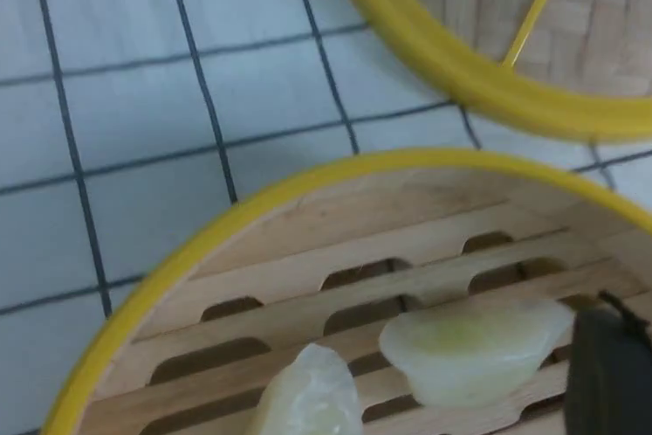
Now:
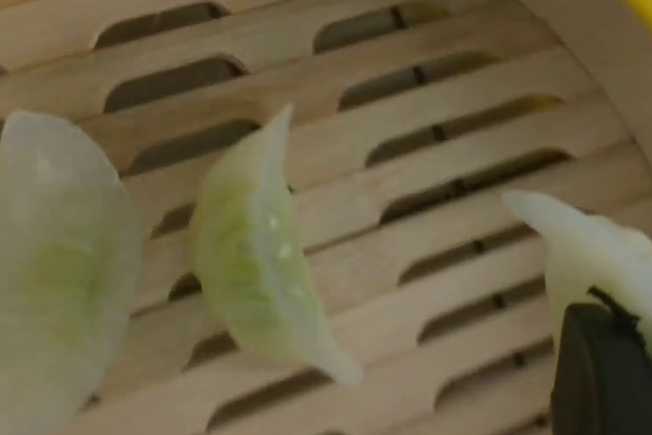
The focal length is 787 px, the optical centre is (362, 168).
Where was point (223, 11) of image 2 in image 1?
[407, 264]
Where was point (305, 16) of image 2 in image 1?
[463, 268]
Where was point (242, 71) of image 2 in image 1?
[420, 304]
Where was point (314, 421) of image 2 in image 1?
out of view
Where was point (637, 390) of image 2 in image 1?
on the gripper
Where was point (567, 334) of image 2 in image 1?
on the gripper
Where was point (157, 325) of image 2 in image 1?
out of view
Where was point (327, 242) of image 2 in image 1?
out of view
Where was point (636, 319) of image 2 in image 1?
on the gripper
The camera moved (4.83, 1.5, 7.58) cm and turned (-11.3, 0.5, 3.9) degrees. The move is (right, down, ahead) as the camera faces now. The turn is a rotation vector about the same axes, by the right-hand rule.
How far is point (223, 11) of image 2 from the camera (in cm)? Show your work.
Same point in image 1: (407, 264)
Lens distortion: small
Without the rotation = (407, 264) rotated by (11.3, -0.5, -3.9) degrees = (401, 105)
Disparity in x = 401 - 223 = 178 px
Pixels from centre = 401 - 362 = 39 px
Depth = (focal length * move right - pixels from centre * move ahead) / disparity = (787 * 4.83 - 39 * 7.58) / 178 = (3801.21 - 295.62) / 178 = 3505.59 / 178 = 19.7 cm
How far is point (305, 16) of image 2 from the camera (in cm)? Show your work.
Same point in image 1: (463, 268)
Lens distortion: small
Without the rotation = (463, 268) rotated by (11.3, -0.5, -3.9) degrees = (457, 105)
Disparity in x = 457 - 305 = 152 px
Pixels from centre = 457 - 362 = 95 px
Depth = (focal length * move right - pixels from centre * move ahead) / disparity = (787 * 4.83 - 95 * 7.58) / 152 = (3801.21 - 720.1) / 152 = 3081.11 / 152 = 20.3 cm
